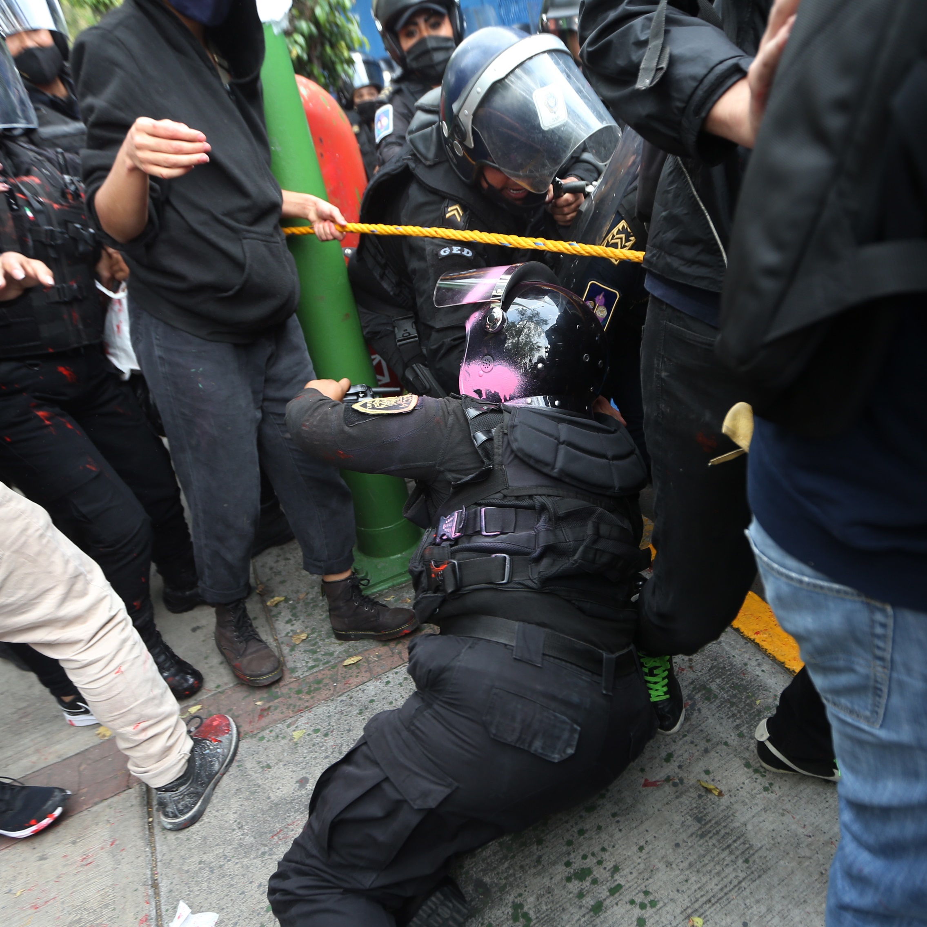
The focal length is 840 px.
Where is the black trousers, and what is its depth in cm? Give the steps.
Location: (692, 487)
Opposite edges: (678, 310), (697, 649)
Apparent size = sqrt((697 - 678)**2 + (649 - 310)**2) = 340 px
Actual size ~ 52.4 cm
Distance = focal length * actual size / apparent size = 840 * 52.4 / 340 = 129.5 cm
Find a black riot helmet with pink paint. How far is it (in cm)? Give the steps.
Location: (527, 338)
Opposite edges: (446, 275), (597, 396)
Apparent size = sqrt((597 - 446)**2 + (396 - 275)**2) = 193 px
Actual size ~ 37.0 cm
Distance = focal length * actual size / apparent size = 840 * 37.0 / 193 = 161.0 cm
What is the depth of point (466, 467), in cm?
146.5
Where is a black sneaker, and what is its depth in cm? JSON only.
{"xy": [6, 808], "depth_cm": 158.7}
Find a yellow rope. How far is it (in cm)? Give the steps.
Location: (484, 238)
Opposite edges: (282, 228), (643, 255)
Apparent size = sqrt((643 - 282)**2 + (255 - 228)**2) = 362 px
Actual size ~ 66.9 cm
Distance = focal length * actual size / apparent size = 840 * 66.9 / 362 = 155.2 cm
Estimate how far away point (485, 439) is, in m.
1.465
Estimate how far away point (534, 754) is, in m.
1.236
